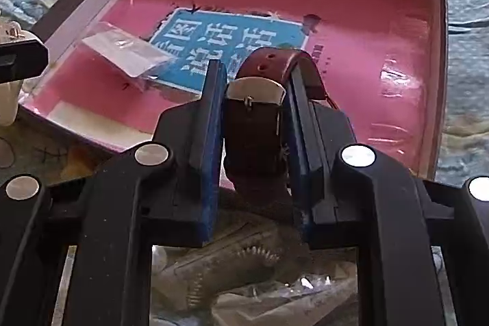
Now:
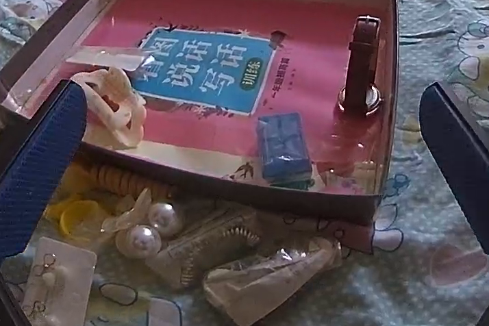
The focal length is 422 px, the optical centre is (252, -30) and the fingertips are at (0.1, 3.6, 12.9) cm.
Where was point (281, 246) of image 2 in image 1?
[303, 271]
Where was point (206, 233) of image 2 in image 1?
[219, 251]
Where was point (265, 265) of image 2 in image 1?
[282, 293]
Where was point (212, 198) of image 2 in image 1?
[229, 209]
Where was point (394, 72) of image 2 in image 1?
[442, 66]
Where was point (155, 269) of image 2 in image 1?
[158, 288]
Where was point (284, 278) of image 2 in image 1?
[303, 309]
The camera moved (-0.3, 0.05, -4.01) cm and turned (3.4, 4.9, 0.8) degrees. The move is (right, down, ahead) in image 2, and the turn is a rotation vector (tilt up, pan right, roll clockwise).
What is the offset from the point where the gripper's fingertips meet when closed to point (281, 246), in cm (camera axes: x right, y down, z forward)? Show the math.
In image 1: (303, 271)
Lens distortion: too large to triangulate
Depth by eye: about 20.9 cm
Right of the camera: about 1.7 cm
Down from the camera: about 16.3 cm
Offset = (right, down, depth) - fingertips = (1.7, 16.3, 20.9) - (0.1, 3.6, 12.9) = (1.6, 12.7, 8.0) cm
Between the fingers? no
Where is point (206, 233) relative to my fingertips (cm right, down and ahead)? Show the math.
In image 1: (219, 251)
Lens distortion: too large to triangulate
Depth by eye: about 20.5 cm
Right of the camera: about -2.6 cm
Down from the camera: about 15.0 cm
Offset = (right, down, depth) - fingertips = (-2.6, 15.0, 20.5) - (0.1, 3.6, 12.9) = (-2.7, 11.4, 7.6) cm
Between the fingers? no
